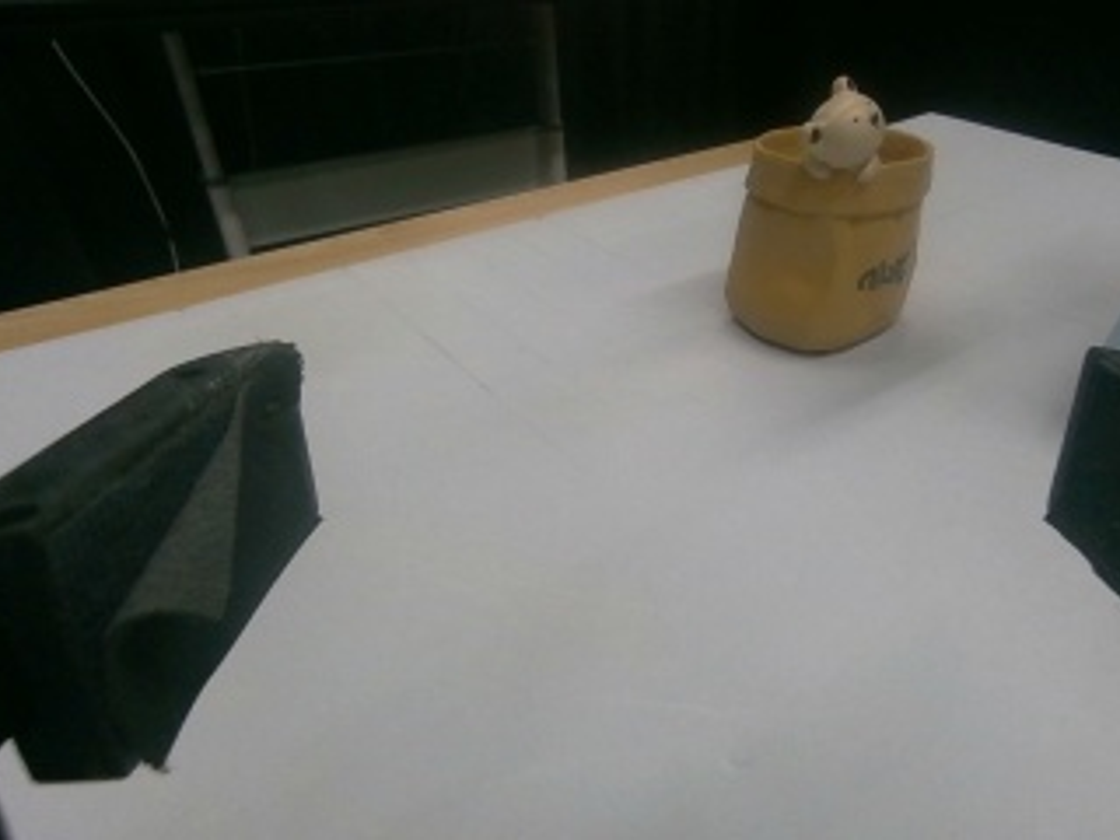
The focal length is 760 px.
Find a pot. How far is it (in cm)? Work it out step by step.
Pixel: (831, 246)
Edges: (741, 221), (916, 253)
Size in the image = sqrt((916 - 741)^2 + (253 - 221)^2) = 178 px
Physical size ≈ 7.5 cm
Depth = focal length * physical size / size in the image = 760 * 7.5 / 178 = 32.0 cm
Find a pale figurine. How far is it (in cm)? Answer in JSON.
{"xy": [845, 131], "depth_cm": 26.7}
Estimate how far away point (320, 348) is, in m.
0.328
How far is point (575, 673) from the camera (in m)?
0.191
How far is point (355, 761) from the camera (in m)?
0.171
